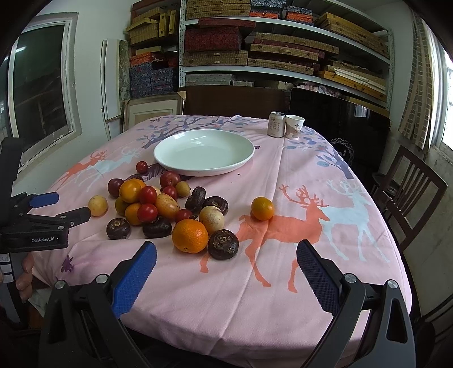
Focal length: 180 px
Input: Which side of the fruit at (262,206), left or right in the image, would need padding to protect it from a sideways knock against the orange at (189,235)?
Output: Left.
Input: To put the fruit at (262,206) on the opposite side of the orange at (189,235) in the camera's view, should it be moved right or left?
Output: Left.
